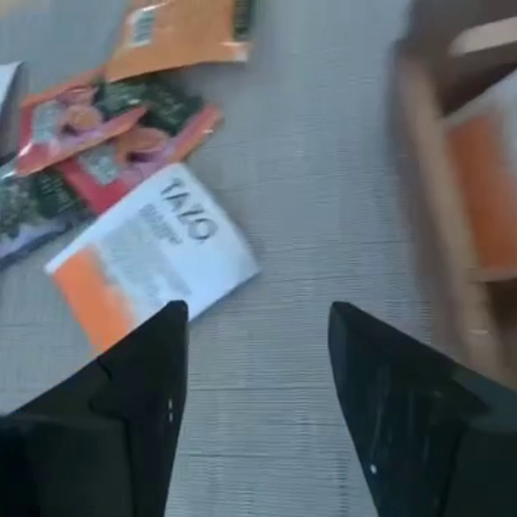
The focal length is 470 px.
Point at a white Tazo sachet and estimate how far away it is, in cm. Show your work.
Location: (162, 252)
Edges: (75, 315), (223, 211)
Span in the image = √((223 - 75)² + (315 - 211)²) = 181 px
Physical span ≈ 8.2 cm
Distance = focal length · physical span / span in the image = 470 · 8.2 / 181 = 21.3 cm
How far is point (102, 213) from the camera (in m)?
0.224
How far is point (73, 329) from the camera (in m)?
0.212
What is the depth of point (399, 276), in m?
0.178
